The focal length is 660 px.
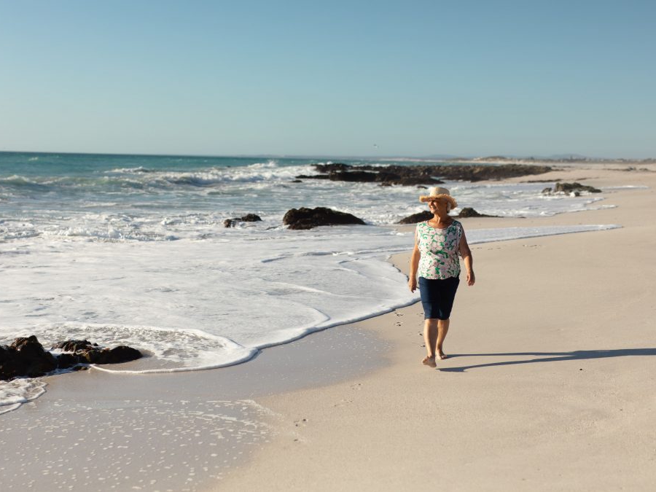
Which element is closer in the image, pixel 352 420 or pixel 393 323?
pixel 352 420

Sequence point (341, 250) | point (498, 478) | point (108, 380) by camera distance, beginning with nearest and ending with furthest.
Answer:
point (498, 478) → point (108, 380) → point (341, 250)

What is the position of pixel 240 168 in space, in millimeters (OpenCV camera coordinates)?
(-9807, -8623, 73253)

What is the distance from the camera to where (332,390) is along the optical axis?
15.3ft

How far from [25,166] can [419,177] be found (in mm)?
35596

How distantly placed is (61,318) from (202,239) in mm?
7533

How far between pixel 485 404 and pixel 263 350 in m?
2.23

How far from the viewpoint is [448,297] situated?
522 centimetres

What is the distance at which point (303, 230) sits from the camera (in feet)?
52.3

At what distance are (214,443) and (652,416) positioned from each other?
2467 mm

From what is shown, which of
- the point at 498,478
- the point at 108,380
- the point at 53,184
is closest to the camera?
the point at 498,478

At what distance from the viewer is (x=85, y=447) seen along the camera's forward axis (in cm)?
366

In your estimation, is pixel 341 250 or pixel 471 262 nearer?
pixel 471 262

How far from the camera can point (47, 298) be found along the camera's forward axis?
7631 mm

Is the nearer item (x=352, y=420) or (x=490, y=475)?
(x=490, y=475)

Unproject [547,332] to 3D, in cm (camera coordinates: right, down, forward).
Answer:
(198, 77, 601)

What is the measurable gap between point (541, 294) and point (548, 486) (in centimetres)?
479

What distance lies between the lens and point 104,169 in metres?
64.6

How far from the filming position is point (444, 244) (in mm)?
5115

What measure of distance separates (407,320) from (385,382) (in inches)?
81.1

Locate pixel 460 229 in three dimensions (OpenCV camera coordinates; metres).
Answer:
(1.04, -0.13, 5.23)

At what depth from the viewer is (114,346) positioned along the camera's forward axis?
575 centimetres

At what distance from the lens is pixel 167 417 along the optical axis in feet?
13.5
